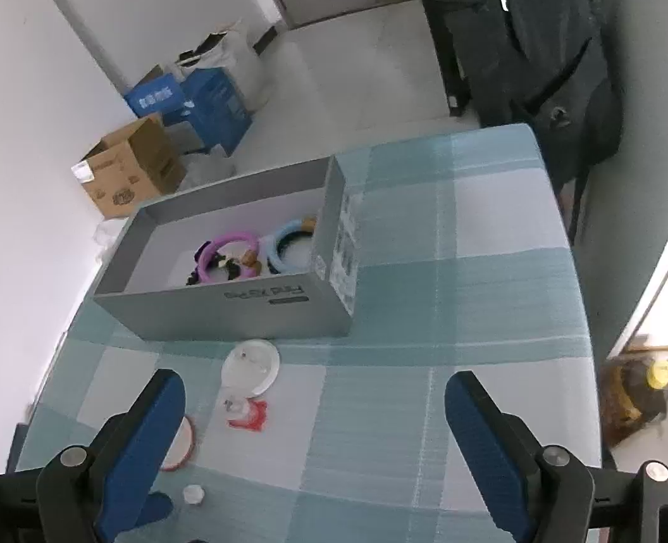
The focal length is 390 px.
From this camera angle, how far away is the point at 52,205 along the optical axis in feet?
2.976

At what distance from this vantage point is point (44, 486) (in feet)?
0.172

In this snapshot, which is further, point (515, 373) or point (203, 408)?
point (203, 408)

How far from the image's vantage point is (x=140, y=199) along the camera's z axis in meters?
0.983

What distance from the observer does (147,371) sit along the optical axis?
10.58 inches

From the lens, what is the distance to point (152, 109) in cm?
116.3

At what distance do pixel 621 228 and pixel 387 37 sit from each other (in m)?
1.591

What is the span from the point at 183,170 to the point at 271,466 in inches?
41.18

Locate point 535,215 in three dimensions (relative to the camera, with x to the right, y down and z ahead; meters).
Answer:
(0.131, -0.036, 0.228)

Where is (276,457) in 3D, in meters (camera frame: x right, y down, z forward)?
(-0.031, 0.102, 0.195)

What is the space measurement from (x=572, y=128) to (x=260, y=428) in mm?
358

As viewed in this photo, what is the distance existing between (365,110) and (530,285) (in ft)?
3.706

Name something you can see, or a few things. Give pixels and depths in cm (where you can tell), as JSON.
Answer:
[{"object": "grey open cardboard box", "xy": [236, 301], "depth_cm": 21.4}, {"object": "blue ring", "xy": [293, 244]}, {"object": "purple ring", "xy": [227, 257]}]

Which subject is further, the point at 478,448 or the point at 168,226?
the point at 168,226

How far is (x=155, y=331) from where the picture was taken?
270 millimetres

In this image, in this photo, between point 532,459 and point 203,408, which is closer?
point 532,459

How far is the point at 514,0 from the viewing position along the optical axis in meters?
0.254

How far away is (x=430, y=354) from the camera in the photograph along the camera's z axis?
20.2 centimetres
